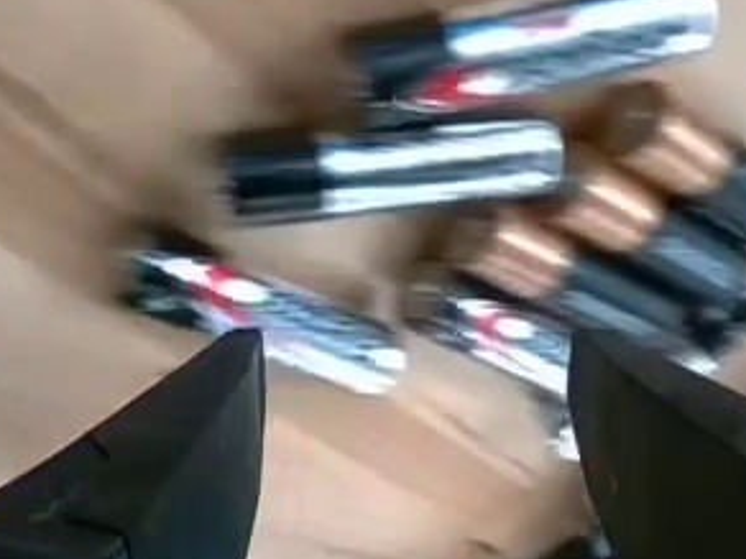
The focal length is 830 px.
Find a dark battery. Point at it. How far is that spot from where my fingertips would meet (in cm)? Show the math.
Where the fingertips would meet: pixel (431, 360), depth ≈ 10.9 cm
Dark battery: pixel (463, 57), depth ≈ 11.1 cm
Ahead = object depth − fingertip depth = 11.1 − 10.9 = 0.2 cm
Right of the fingertips ≈ 0.5 cm
Down from the fingertips ≈ -4.0 cm
Total distance = √(ahead² + right² + down²) = √(0.2² + 0.5² + (-4.0)²) = 4.0 cm
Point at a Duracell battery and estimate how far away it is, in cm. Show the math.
Pixel: (734, 190)
Opposite edges: (685, 203), (726, 142)
Size in pixels = √((726 − 685)² + (203 − 142)²) = 73 px
Actual size ≈ 1.2 cm
Depth = focal length × actual size ÷ size in pixels = 830 × 1.2 ÷ 73 = 13.6 cm
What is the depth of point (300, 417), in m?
0.161
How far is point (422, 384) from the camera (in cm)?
16.3
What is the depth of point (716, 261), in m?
0.143
